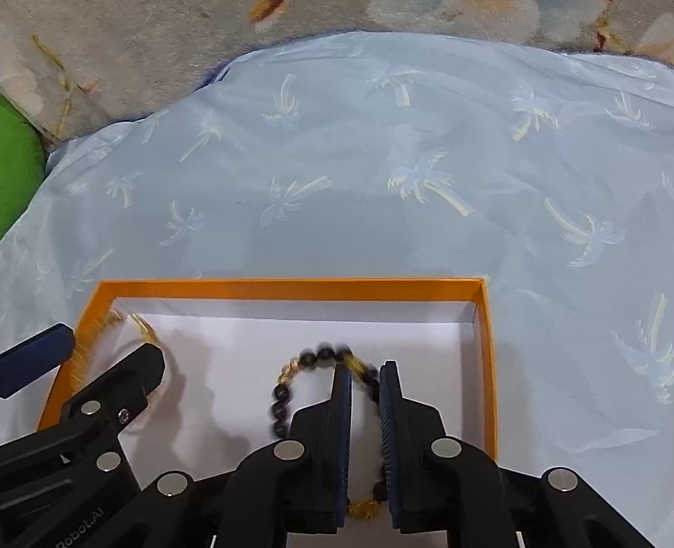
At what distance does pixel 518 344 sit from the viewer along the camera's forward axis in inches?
5.99

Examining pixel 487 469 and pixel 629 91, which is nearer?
pixel 487 469

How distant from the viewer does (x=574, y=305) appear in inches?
6.13

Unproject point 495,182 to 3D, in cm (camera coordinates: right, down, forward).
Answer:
(9.3, -5.5, 20.4)

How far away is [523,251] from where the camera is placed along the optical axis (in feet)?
0.59

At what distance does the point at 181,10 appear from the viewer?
0.28 metres

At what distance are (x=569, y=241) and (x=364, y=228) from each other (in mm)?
117

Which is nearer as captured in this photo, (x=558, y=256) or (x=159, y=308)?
(x=558, y=256)

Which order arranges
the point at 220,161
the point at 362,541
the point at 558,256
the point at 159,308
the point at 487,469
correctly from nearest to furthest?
the point at 487,469
the point at 362,541
the point at 558,256
the point at 159,308
the point at 220,161

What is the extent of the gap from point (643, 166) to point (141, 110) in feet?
1.63

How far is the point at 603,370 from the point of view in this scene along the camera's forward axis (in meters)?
0.13

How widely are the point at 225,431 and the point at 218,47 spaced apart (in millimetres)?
351

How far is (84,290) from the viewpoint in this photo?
0.24 meters

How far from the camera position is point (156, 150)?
1.043 feet

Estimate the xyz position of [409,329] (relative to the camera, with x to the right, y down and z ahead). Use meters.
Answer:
(0.033, 0.025, 0.169)

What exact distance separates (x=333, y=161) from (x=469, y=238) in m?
0.10

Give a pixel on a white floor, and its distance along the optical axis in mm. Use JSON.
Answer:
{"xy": [556, 367], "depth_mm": 141}

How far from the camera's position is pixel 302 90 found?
0.27 meters
